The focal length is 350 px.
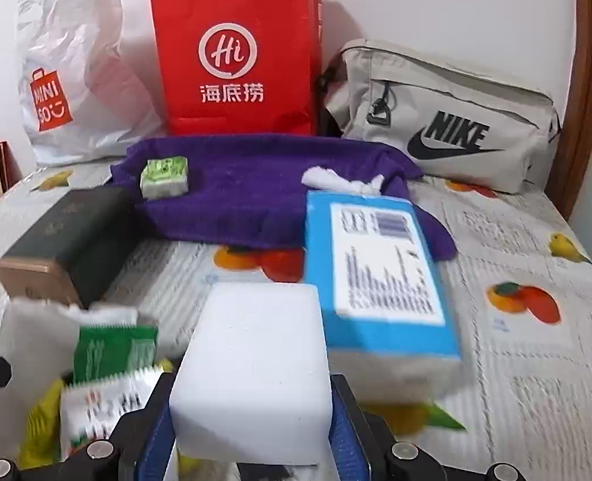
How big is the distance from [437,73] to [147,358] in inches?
18.82

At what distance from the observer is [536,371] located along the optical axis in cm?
21.5

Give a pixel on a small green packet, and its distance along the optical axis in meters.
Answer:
(164, 179), 0.387 meters

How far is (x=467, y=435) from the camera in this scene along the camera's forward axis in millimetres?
177

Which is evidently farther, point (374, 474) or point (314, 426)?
point (314, 426)

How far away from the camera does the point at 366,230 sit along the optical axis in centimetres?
24.6

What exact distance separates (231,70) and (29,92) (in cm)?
34.1

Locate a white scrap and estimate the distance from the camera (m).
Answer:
(341, 181), 0.376 m

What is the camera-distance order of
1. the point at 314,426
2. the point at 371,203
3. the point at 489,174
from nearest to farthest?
the point at 314,426, the point at 371,203, the point at 489,174

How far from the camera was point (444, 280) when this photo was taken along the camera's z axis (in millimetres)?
298

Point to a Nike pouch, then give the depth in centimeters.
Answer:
(447,120), 43.1 centimeters

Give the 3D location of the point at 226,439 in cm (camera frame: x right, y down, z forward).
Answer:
(-2.0, 6.1, 9.4)

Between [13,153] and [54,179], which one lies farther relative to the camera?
[13,153]

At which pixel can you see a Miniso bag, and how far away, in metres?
(73, 74), 0.392 metres

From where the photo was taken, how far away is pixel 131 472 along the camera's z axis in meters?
0.058

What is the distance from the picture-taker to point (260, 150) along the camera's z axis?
0.477 meters

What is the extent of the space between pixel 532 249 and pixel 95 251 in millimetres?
452

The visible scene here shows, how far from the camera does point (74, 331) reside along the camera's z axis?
0.637 ft

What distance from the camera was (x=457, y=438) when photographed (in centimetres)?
17.6

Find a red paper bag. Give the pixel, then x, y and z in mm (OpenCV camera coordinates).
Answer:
(240,57), at (-69, -259, 444)

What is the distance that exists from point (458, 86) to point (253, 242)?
36.3 cm

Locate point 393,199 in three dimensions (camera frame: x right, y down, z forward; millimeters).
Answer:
(81, -35, 286)

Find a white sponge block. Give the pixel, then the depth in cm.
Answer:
(254, 373), 10.5 cm
